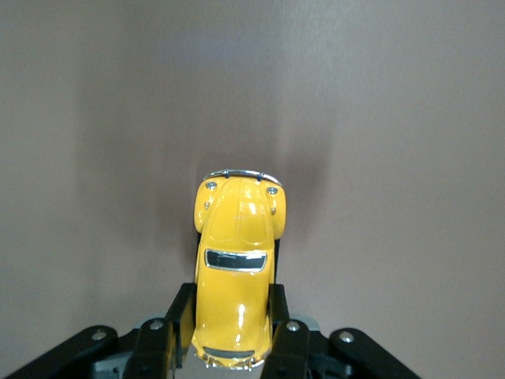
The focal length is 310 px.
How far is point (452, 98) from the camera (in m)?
0.16
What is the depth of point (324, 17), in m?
0.16
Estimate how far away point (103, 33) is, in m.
0.16
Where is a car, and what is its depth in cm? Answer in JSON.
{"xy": [237, 261], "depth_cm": 14.1}
